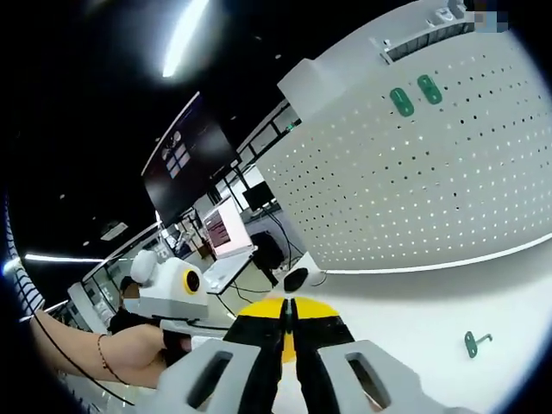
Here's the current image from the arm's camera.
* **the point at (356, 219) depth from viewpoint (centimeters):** 35.7
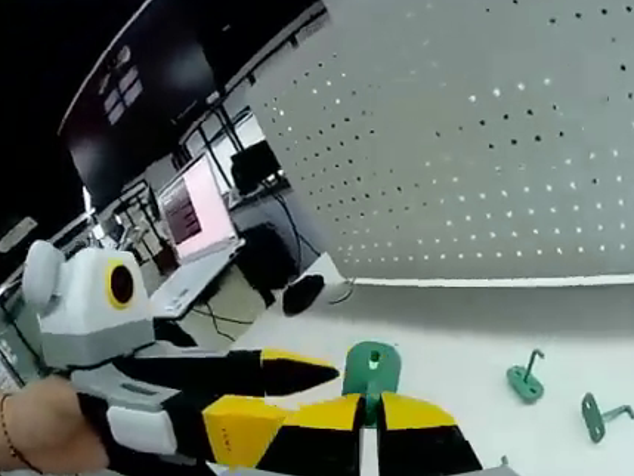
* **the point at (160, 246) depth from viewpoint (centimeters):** 424.8
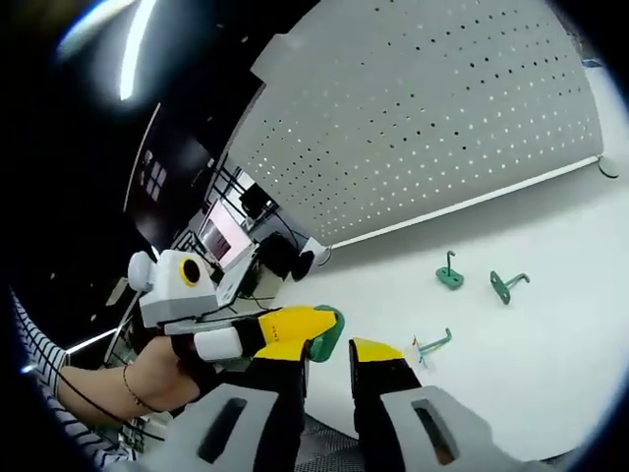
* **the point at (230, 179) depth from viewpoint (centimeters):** 492.2
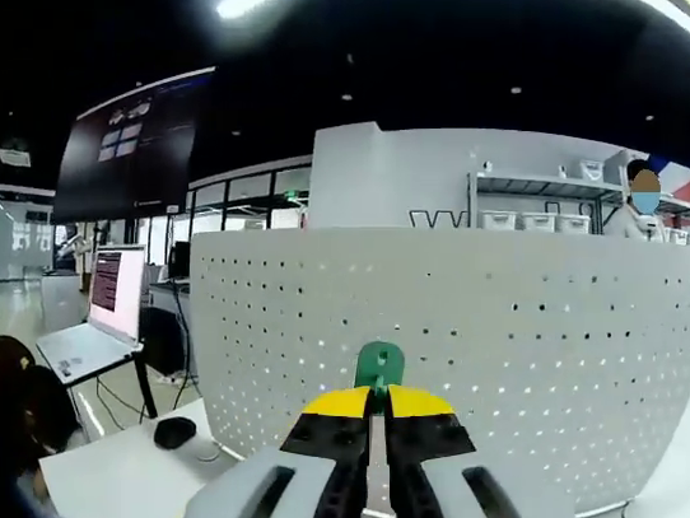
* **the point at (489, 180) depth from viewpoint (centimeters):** 194.2
